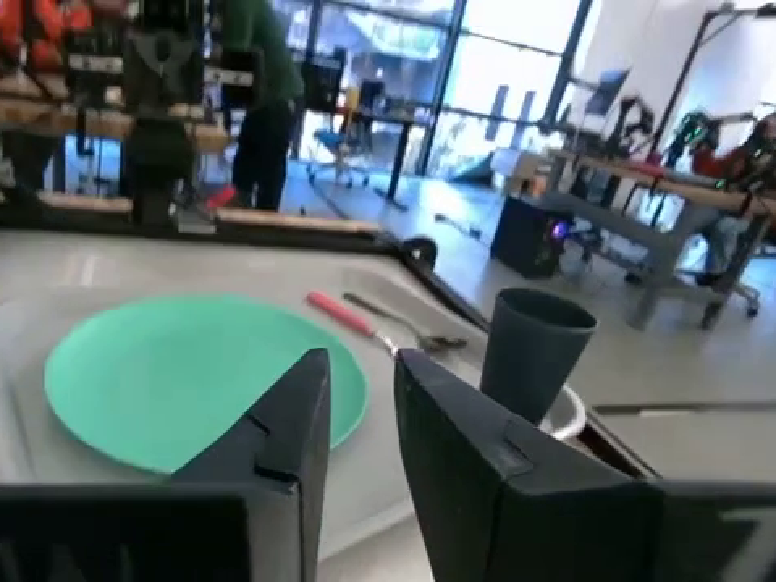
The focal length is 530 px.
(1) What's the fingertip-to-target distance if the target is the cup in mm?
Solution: 325 millimetres
